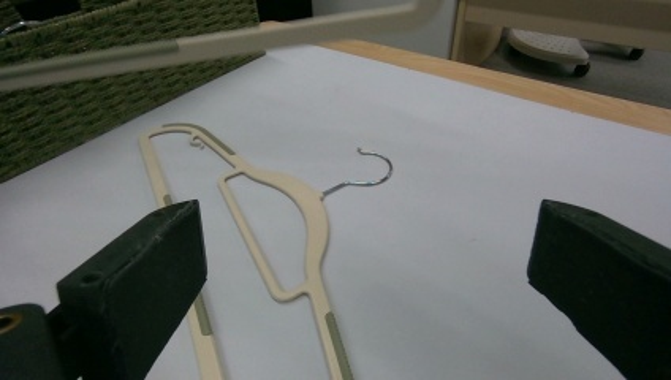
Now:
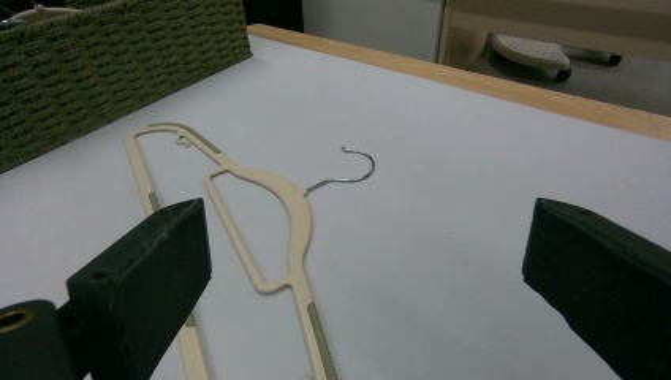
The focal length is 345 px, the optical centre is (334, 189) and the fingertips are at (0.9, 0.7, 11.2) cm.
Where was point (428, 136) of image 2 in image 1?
[446, 138]
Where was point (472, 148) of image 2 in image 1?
[492, 149]
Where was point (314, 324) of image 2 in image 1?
[332, 335]
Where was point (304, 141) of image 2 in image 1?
[319, 143]
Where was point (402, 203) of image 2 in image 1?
[421, 207]
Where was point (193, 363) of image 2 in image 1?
[210, 374]
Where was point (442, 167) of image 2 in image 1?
[461, 169]
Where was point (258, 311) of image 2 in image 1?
[275, 319]
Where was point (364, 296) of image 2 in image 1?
[383, 305]
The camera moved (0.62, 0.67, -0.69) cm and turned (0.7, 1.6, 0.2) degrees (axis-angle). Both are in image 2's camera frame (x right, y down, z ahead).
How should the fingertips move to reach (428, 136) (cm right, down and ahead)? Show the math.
Same point in image 1: (446, 138)
Lens distortion: small
Corrected for the turn = (446, 138) rotated by (-0.7, -1.6, -0.2) degrees = (435, 142)
Shift in x = 435 - 428 = 7 px, too small to triangulate
Estimated depth ~ 35.9 cm
Right of the camera = (x - centre x) * depth / focal length = (428 - 334) * 35.9 / 345 = 9.8 cm
Down from the camera = (y - centre y) * depth / focal length = (136 - 189) * 35.9 / 345 = -5.5 cm
From the fingertips = (right, down, depth) - fingertips = (9.8, -5.5, 35.9) - (0.9, 0.7, 11.2) = (8.9, -6.2, 24.7) cm
Would the fingertips close on that exact spot? no
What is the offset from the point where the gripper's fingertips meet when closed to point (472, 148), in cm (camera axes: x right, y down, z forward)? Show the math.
Same point in image 1: (492, 149)
Lens distortion: small
Corrected for the turn = (492, 149) rotated by (-0.7, -1.6, -0.2) degrees = (480, 153)
Shift in x = 480 - 472 = 8 px, too small to triangulate
Estimated depth ~ 34.1 cm
Right of the camera = (x - centre x) * depth / focal length = (472 - 334) * 34.1 / 345 = 13.6 cm
Down from the camera = (y - centre y) * depth / focal length = (148 - 189) * 34.1 / 345 = -4.1 cm
From the fingertips = (right, down, depth) - fingertips = (13.6, -4.1, 34.1) - (0.9, 0.7, 11.2) = (12.7, -4.8, 22.9) cm
Would the fingertips close on that exact spot? no
